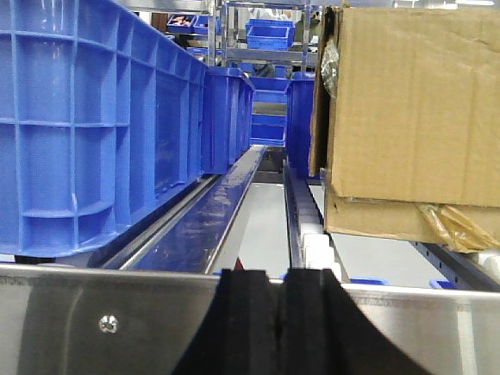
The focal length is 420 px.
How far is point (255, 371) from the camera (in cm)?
7.3
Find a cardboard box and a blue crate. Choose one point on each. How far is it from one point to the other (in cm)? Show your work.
Cardboard box: pixel (432, 138), depth: about 34.9 cm
Blue crate: pixel (100, 125), depth: about 28.0 cm
Gap across the image: about 24.4 cm
Depth gap = 34.9 - 28.0 = 6.9 cm
Distance = sqrt(gap across the image^2 + depth gap^2) = sqrt(24.4^2 + 6.9^2) = 25.4 cm
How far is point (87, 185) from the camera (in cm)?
27.9
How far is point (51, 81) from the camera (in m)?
0.26
